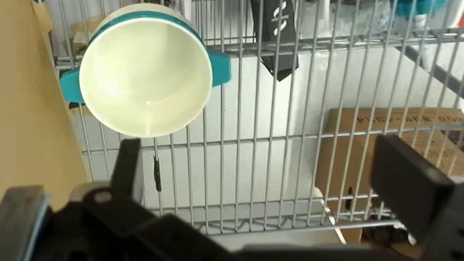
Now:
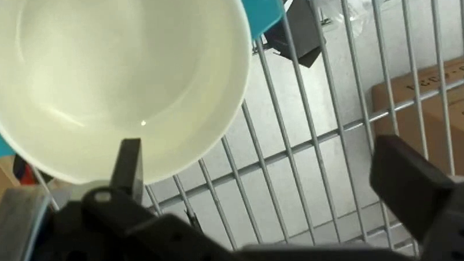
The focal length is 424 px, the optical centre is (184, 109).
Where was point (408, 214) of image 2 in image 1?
on the gripper
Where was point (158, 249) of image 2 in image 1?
on the gripper
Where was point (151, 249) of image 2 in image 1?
on the gripper
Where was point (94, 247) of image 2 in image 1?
on the gripper
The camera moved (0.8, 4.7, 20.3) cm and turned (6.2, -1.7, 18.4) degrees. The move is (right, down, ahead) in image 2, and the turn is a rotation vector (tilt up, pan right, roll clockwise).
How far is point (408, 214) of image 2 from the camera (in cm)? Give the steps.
Match in image 1: it moves with the camera, so can't triangulate
Depth by eye ≈ 13.7 cm
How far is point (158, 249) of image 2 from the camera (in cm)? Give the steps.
Match in image 1: it moves with the camera, so can't triangulate
Depth by eye ≈ 8.7 cm
